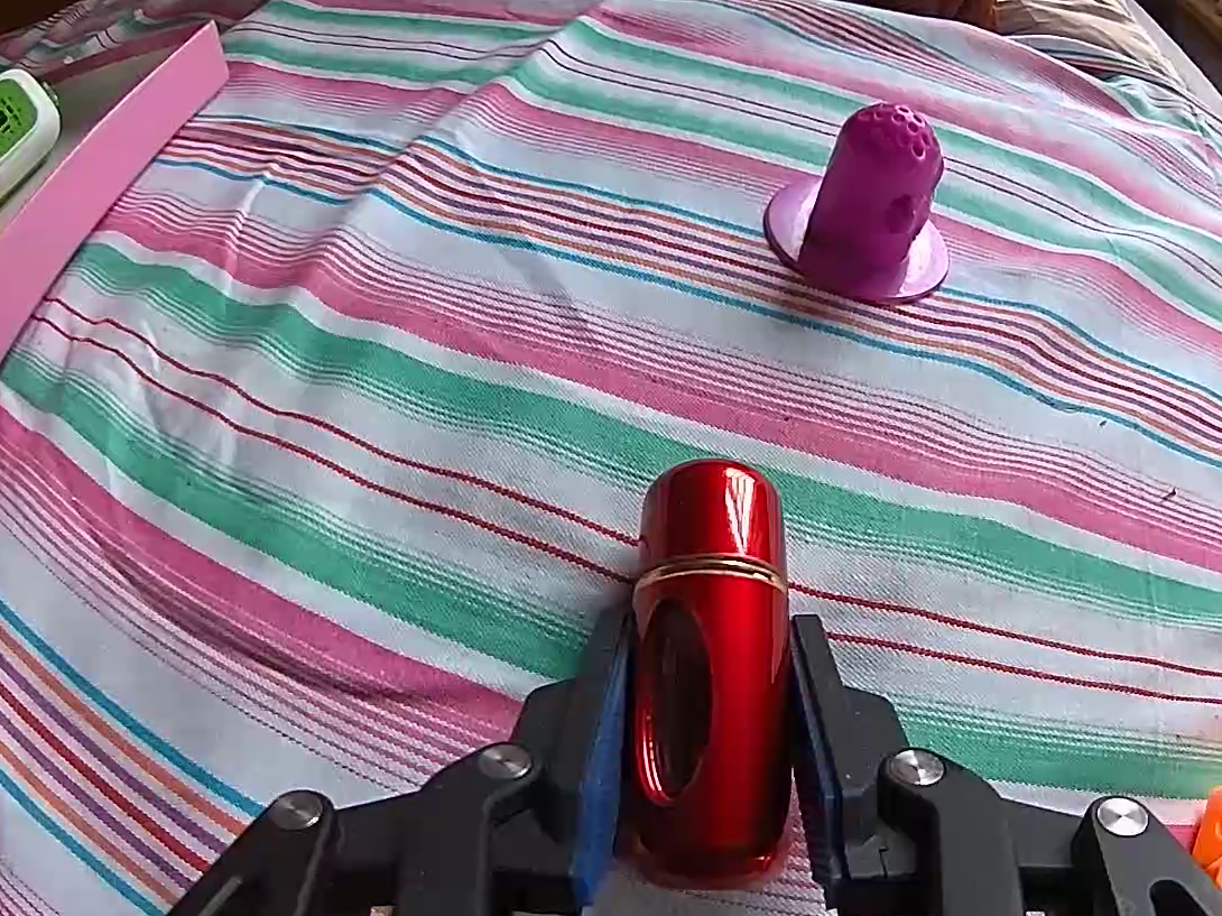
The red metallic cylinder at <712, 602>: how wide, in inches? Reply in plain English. The width of the red metallic cylinder at <712, 602> is 1.0 in.
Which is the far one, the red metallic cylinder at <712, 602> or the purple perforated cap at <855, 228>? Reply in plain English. For the red metallic cylinder at <712, 602> versus the purple perforated cap at <855, 228>, the deeper object is the purple perforated cap.
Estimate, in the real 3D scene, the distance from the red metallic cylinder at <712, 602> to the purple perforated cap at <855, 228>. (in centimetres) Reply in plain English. Taking depth into account, the red metallic cylinder at <712, 602> and the purple perforated cap at <855, 228> are 12.0 cm apart.
